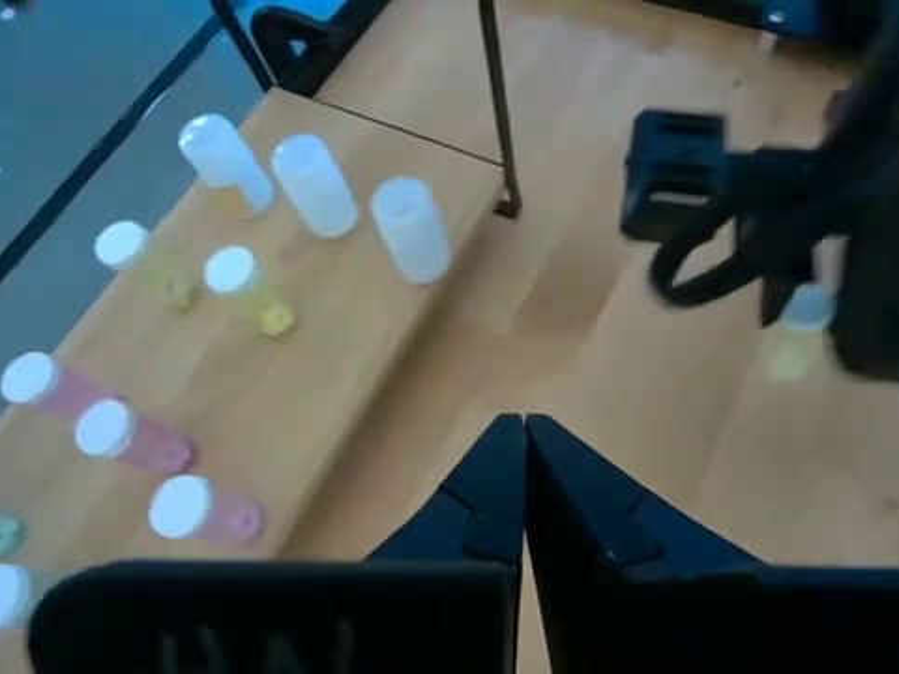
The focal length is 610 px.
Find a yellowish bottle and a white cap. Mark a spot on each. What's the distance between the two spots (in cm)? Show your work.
Yellowish bottle: at (235, 281), depth ≈ 30.2 cm
White cap: at (182, 504), depth ≈ 25.9 cm
Offset across the image ≈ 10.0 cm
Depth offset = 30.2 - 25.9 = 4.3 cm
Straight-line distance = √(offset across the image² + depth offset²) = √(10.0² + 4.3²) = 10.9 cm
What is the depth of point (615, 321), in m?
0.381
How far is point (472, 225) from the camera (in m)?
0.368
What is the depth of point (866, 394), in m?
0.342
